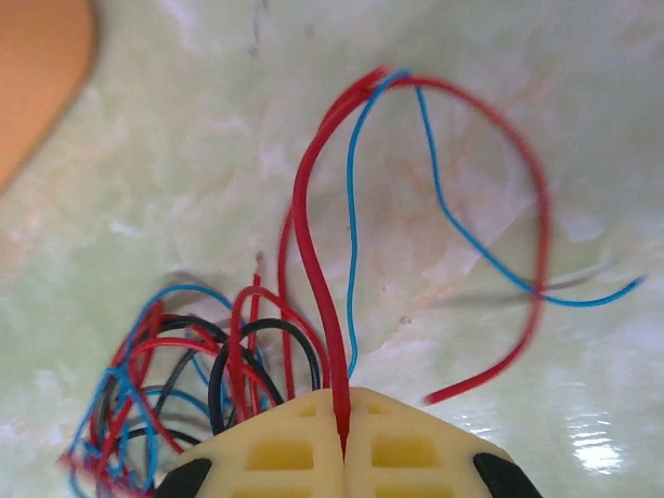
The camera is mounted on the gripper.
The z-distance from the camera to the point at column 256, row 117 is 17.5 cm.
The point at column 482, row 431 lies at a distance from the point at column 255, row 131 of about 15.0 cm.
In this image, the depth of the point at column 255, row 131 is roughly 17.5 cm.
